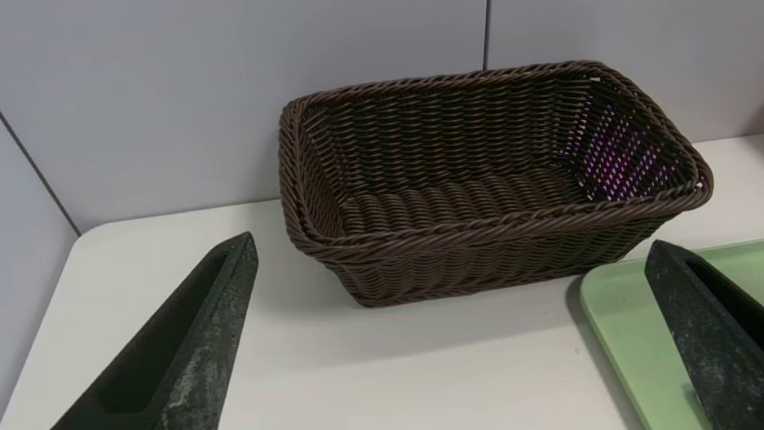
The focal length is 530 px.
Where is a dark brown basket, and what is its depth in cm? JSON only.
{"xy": [492, 175], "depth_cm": 51.5}
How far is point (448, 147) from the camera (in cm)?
49.4
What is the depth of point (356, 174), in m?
0.49
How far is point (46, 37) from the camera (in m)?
0.39
